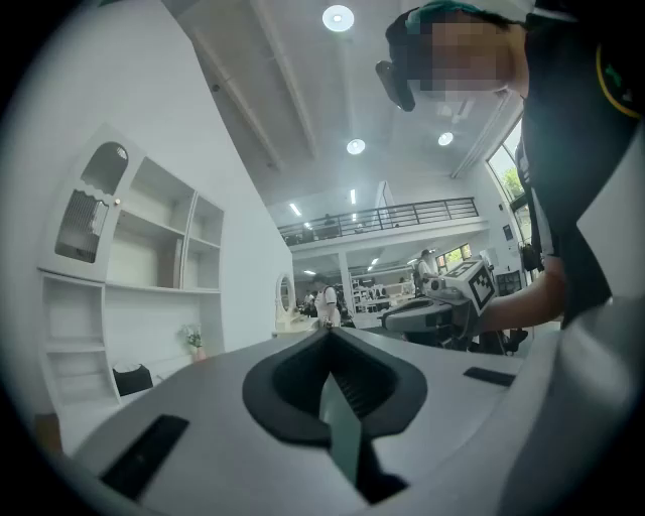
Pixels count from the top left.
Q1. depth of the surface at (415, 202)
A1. 468 centimeters

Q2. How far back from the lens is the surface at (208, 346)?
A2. 86 centimeters

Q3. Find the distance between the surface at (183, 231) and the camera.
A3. 73 centimeters

